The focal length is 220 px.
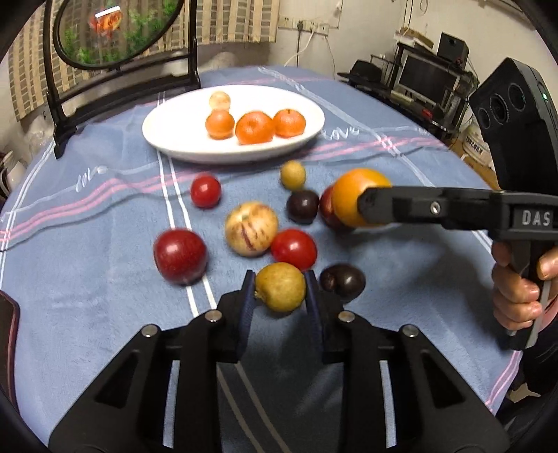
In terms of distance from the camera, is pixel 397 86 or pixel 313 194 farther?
pixel 397 86

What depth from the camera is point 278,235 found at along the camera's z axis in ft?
0.48

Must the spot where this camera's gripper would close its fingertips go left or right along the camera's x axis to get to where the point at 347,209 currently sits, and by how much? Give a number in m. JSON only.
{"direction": "right", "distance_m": 0.038}

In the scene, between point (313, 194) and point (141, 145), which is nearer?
point (313, 194)

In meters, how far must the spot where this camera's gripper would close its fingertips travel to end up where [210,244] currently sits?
0.06

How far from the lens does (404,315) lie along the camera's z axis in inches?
5.11

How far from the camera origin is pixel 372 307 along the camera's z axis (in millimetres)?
134

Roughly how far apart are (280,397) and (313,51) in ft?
4.74

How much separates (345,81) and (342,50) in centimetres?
23.3

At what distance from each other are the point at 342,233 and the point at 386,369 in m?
0.12

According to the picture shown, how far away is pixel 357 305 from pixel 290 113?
227 millimetres

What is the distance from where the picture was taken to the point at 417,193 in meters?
0.09

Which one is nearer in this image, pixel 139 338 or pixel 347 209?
pixel 139 338

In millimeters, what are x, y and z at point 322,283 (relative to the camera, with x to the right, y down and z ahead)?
(28, 40, 132)

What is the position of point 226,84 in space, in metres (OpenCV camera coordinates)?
(-0.124, -0.322, 0.419)

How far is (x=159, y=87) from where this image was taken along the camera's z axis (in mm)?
348

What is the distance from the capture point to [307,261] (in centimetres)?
13.8

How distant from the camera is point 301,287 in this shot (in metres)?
0.12

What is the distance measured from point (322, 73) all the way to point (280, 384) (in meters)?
1.47

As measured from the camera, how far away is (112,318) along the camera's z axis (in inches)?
4.17

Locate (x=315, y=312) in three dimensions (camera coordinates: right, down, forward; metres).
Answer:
(0.015, 0.038, 0.082)

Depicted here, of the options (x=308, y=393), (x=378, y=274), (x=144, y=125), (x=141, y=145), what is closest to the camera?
(x=308, y=393)

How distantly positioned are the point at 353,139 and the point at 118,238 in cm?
31.5

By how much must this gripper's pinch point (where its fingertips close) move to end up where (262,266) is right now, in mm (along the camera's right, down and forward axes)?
(-11, -2, 22)

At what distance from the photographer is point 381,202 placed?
97 mm

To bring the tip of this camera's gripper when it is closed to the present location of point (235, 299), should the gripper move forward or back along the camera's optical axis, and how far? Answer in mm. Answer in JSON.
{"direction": "back", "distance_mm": 39}

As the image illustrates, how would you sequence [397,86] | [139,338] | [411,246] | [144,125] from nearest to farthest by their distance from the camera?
[139,338]
[411,246]
[144,125]
[397,86]
